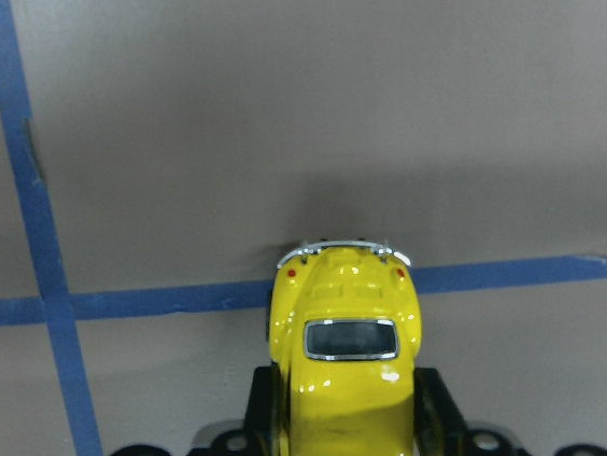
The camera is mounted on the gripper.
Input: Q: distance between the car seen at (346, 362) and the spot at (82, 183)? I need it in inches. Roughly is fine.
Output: 4 in
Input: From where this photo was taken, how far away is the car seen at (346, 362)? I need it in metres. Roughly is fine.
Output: 0.14 m
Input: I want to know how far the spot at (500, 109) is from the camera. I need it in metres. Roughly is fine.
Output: 0.16 m
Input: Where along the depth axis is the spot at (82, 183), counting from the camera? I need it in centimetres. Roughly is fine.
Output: 17 cm
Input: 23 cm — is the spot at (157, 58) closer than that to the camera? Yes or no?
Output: yes
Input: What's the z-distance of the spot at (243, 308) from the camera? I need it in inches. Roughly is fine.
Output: 7 in
